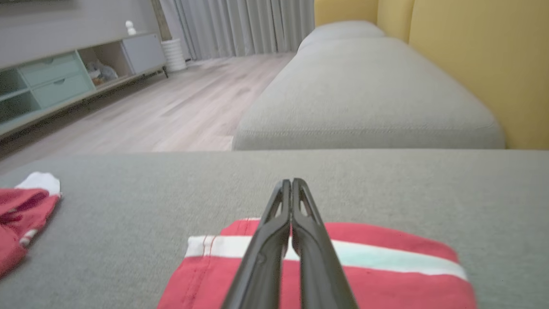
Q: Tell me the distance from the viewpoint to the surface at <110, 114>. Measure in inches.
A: Looks like 77.5 in.
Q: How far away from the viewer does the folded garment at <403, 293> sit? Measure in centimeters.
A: Approximately 11.2 cm.
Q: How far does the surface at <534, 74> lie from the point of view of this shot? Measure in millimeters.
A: Roughly 378 mm.
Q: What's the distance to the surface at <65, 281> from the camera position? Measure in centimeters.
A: Somewhere near 19.1 cm.
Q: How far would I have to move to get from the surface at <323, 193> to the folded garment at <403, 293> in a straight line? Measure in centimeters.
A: Looks like 13.1 cm.
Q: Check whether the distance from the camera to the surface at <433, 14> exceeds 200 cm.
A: no
